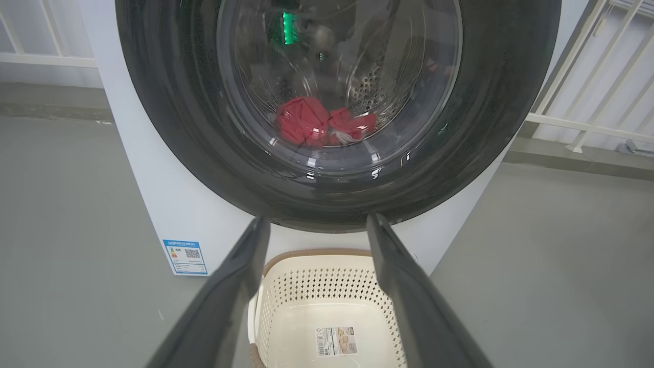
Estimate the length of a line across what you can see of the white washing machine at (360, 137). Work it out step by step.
Real span: about 53.4 cm
Edge pixels: (121, 137), (512, 137)
Span in the image = 512 - 121 = 391 px
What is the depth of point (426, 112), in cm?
36.0
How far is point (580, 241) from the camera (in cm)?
78.9
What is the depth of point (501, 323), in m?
0.542
